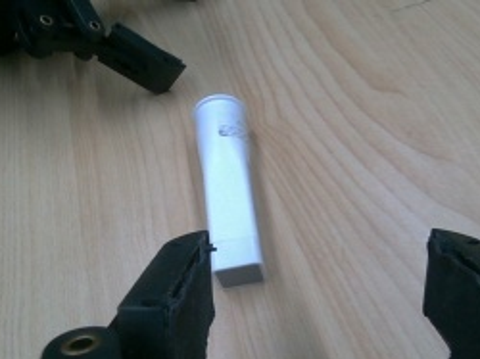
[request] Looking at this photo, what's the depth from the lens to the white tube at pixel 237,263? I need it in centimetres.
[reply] It's 15.5 centimetres away.
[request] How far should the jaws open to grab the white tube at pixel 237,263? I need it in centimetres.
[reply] Close to 1.8 centimetres.
